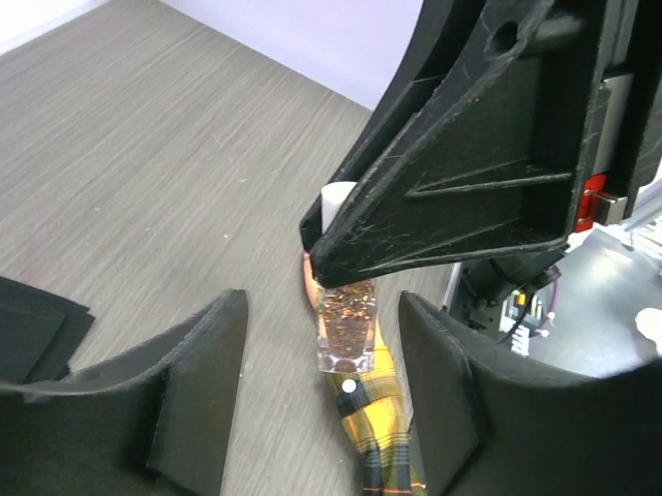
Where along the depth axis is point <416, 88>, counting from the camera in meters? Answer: Approx. 0.13 metres.
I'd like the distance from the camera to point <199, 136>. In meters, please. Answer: Approx. 0.58 metres.
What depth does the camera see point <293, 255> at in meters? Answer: Approx. 0.52 metres.
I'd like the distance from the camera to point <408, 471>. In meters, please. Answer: Approx. 0.37 metres.
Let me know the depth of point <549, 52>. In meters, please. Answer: Approx. 0.10 metres.
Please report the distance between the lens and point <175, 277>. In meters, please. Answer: Approx. 0.46 metres.
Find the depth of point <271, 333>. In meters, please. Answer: Approx. 0.45 metres.
